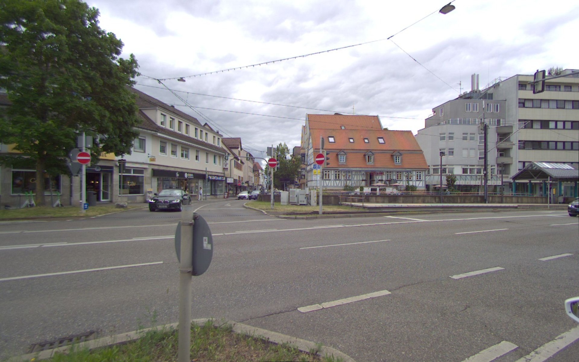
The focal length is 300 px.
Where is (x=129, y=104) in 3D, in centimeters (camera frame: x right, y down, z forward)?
(-992, -462, 1814)

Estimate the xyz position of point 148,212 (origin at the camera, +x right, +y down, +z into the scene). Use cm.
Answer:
(-735, 146, 1523)

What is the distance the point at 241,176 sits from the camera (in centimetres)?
7311

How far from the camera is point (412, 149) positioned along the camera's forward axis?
162ft

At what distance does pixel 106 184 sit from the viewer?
25.9m

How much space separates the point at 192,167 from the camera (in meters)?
38.3

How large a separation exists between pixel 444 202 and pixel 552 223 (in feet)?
38.9

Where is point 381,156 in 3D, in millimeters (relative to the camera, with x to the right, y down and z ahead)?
(14613, -4153, 48315)

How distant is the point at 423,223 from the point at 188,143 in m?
32.3

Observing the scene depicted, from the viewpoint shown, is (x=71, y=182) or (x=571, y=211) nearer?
(x=571, y=211)

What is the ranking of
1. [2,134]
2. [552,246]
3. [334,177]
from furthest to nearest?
1. [334,177]
2. [2,134]
3. [552,246]

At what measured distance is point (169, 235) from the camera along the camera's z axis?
8.59 metres

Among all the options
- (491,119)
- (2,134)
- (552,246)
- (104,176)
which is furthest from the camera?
(491,119)

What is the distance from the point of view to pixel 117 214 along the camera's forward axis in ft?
47.7

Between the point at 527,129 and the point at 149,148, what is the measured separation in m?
65.2

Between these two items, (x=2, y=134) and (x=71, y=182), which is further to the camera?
(x=71, y=182)

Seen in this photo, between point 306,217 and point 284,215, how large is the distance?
42.3 inches

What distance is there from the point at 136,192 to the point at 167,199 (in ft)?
41.5

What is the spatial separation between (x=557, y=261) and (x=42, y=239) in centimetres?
1198

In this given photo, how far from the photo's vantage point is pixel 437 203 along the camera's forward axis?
23689 millimetres

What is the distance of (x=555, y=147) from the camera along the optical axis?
57.0 metres

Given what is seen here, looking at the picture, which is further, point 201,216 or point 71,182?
point 71,182

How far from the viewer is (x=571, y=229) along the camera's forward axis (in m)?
10.7
